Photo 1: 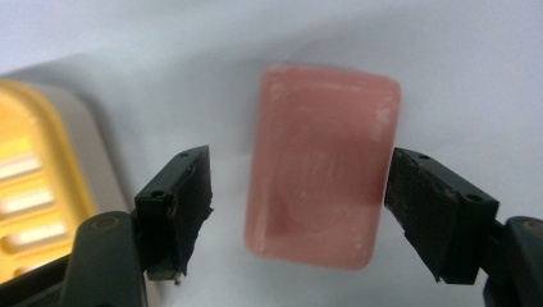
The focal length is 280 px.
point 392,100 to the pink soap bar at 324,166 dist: 1.3 inches
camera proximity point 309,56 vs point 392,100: point 392,100
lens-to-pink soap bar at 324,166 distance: 4.0 inches
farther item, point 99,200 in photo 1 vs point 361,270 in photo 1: point 361,270 in photo 1
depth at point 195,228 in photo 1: 3.4 inches
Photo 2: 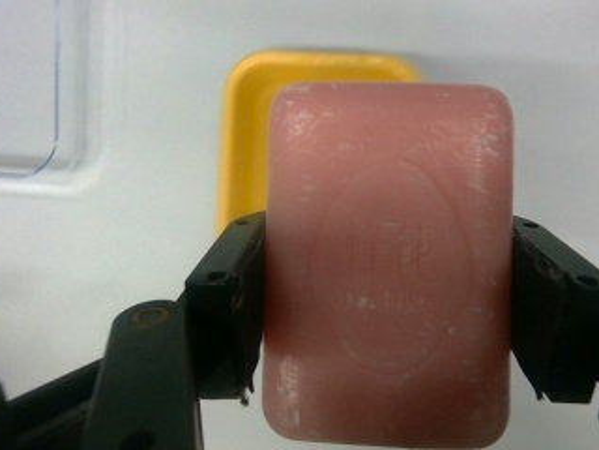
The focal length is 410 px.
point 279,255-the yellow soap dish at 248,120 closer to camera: point 279,255
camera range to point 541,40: 7.7 inches
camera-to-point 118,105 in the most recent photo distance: 9.6 inches
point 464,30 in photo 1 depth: 4.8 inches
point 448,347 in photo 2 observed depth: 3.0 inches
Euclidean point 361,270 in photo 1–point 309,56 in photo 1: 4.3 inches
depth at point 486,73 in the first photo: 4.9 inches
